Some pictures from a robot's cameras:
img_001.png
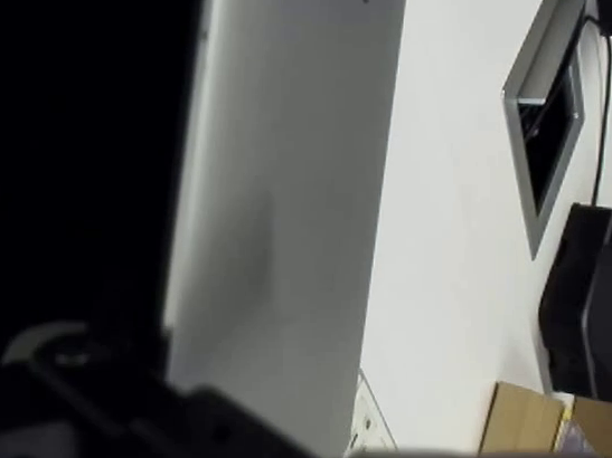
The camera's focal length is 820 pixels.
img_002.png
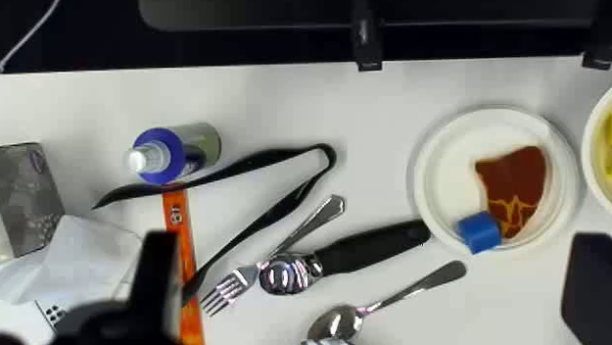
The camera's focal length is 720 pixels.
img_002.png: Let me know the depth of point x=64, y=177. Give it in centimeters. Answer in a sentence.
Point x=64, y=177 sits about 76.4cm away.

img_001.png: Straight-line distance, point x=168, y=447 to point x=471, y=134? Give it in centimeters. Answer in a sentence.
That's roughly 44.0cm.

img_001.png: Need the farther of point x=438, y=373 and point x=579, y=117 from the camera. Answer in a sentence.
Point x=579, y=117 is further.

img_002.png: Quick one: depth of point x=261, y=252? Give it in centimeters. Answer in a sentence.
That's 73.8cm.

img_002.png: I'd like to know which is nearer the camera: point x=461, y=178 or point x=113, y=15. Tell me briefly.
Point x=461, y=178, by the look of it.

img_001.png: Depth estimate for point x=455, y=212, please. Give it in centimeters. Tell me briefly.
Close to 50.1cm.

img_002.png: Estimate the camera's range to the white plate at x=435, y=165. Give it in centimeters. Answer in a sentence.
I'd estimate 69.6cm.

